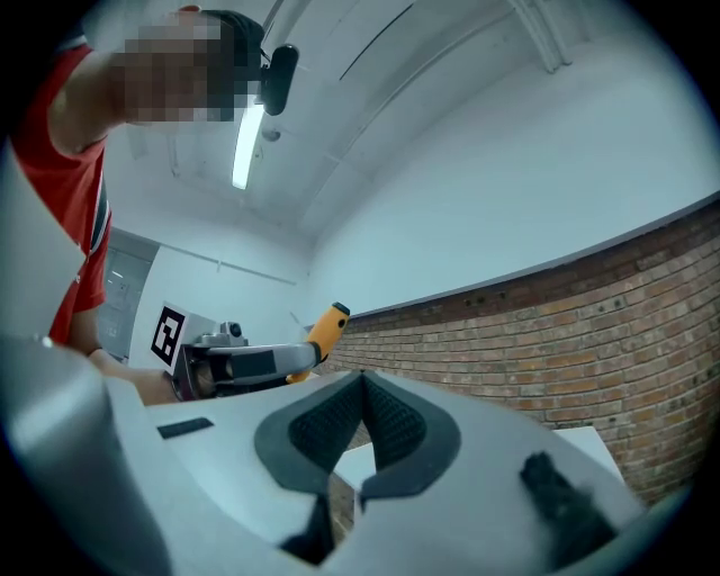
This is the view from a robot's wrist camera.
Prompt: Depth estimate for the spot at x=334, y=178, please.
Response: Around 206.6 cm.

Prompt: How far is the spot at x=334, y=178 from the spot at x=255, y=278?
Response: They're about 191.0 cm apart.

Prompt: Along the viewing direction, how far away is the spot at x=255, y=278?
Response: 245.5 cm from the camera.

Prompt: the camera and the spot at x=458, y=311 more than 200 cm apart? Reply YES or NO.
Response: NO

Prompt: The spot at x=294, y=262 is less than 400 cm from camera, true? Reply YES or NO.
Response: YES

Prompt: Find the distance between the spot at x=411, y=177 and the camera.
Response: Somewhere near 137.1 cm.

